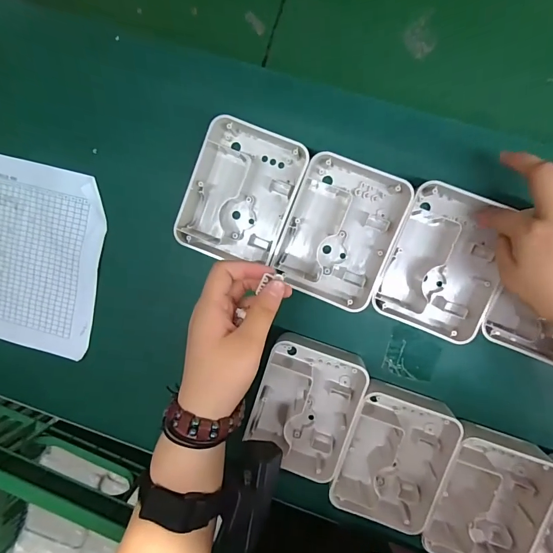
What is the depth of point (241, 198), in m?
0.35
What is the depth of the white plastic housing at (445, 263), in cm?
35.2
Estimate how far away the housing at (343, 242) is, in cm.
36.6
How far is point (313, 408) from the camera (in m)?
0.37
